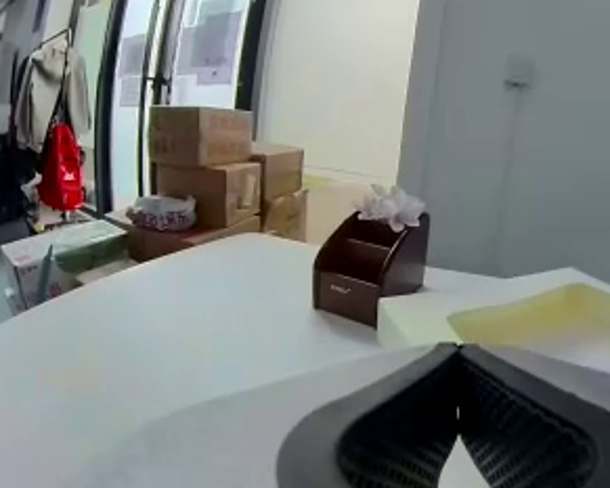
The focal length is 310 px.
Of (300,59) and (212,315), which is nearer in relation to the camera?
(212,315)

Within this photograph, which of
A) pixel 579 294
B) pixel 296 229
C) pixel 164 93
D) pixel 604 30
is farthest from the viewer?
pixel 164 93

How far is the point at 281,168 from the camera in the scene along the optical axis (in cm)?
125.2

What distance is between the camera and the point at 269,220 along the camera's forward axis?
48.37 inches

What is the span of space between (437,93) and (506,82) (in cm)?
23.7

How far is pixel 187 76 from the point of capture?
192.2cm

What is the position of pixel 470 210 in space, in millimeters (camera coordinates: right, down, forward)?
(540, -104, 954)

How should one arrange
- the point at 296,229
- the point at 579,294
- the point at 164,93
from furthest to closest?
1. the point at 164,93
2. the point at 296,229
3. the point at 579,294

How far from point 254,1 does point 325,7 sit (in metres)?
0.42

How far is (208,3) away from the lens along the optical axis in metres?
1.73

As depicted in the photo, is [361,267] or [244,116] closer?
[361,267]

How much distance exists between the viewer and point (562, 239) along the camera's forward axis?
31.74 inches

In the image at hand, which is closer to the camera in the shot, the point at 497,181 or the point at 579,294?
the point at 579,294

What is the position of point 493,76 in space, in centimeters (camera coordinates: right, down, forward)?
(56.1, -54.0, 78.9)

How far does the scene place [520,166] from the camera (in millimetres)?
821

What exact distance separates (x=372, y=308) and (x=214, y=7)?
207.6cm

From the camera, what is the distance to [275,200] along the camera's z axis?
4.123ft

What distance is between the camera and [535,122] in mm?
756

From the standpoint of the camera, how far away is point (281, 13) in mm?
1480

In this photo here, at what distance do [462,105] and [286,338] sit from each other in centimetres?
89.9

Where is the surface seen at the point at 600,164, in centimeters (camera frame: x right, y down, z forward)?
(89.8, -23.4, 67.1)

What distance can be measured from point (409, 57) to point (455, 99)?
0.45 metres

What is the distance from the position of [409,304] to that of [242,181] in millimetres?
835
